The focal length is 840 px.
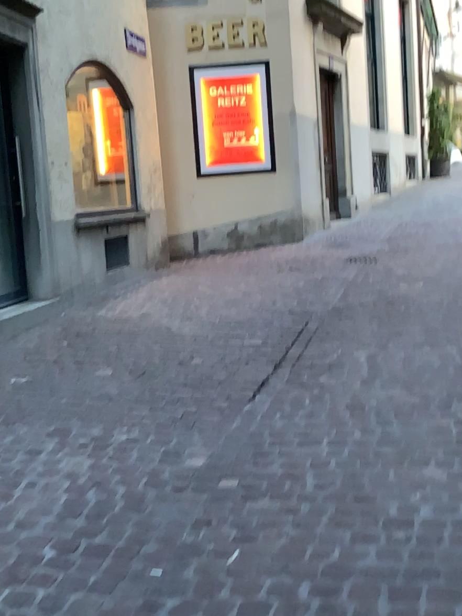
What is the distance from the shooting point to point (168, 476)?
11.0ft

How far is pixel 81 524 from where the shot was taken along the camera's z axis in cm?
300

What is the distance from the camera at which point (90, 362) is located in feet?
16.1

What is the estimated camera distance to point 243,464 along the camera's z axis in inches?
134

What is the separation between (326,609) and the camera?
2313 mm

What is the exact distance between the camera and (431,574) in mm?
2439

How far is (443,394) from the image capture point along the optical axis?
13.1 feet

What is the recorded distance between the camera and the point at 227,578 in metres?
2.54

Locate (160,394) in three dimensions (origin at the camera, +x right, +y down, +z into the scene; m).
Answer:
(-0.36, 0.45, 4.38)

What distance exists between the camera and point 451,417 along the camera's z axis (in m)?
3.70

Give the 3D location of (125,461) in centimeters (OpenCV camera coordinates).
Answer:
(-44, 64, 354)
